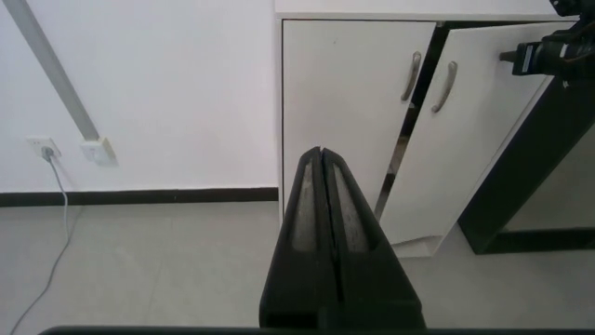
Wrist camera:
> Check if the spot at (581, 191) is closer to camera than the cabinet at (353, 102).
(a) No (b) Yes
a
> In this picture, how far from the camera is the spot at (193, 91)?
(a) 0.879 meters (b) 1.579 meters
a
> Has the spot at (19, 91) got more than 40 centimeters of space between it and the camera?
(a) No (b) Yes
b
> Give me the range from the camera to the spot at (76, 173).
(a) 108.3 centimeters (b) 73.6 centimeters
a
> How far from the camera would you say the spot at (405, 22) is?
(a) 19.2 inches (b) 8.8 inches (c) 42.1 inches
a
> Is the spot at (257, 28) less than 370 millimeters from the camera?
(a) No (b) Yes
a
